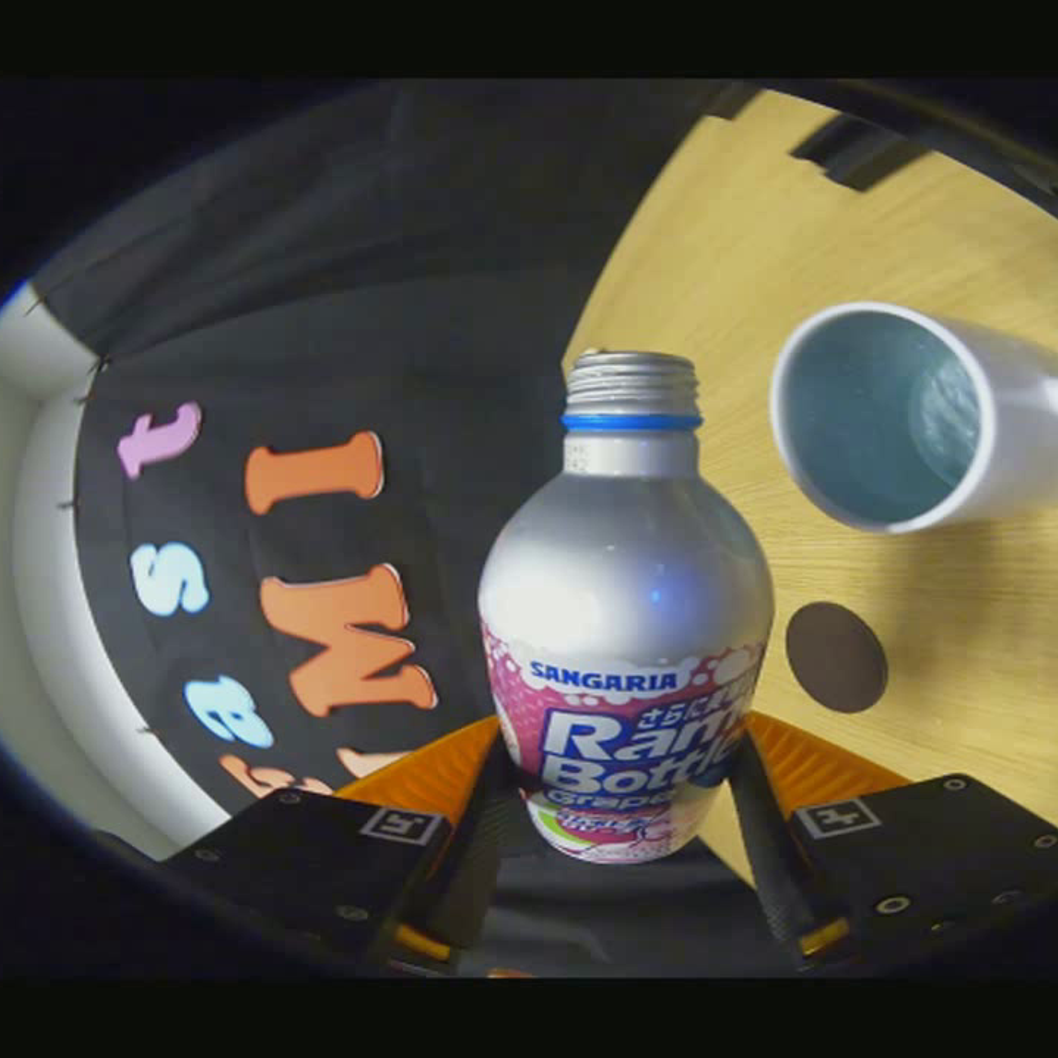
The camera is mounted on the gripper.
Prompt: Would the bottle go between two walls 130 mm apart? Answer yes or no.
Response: yes

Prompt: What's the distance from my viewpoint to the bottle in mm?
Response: Estimated at 77 mm.

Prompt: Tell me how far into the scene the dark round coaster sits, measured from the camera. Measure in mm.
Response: About 220 mm from the camera.

